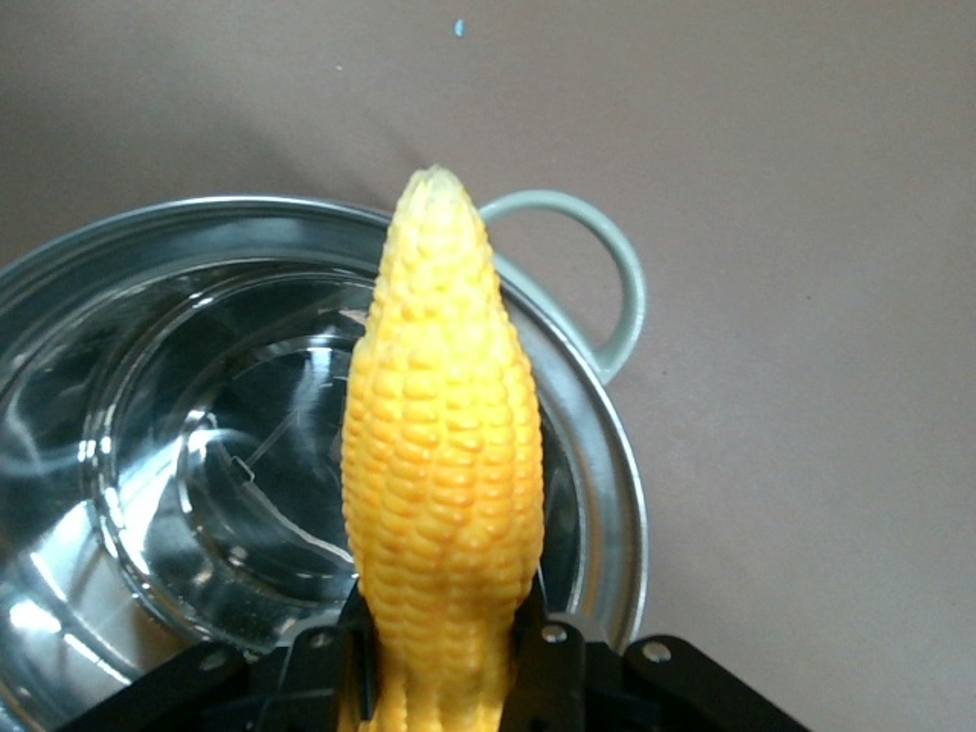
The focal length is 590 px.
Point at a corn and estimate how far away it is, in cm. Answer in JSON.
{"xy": [443, 438], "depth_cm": 12.0}
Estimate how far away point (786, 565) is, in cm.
35.5
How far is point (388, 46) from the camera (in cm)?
28.3
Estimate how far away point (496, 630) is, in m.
0.125
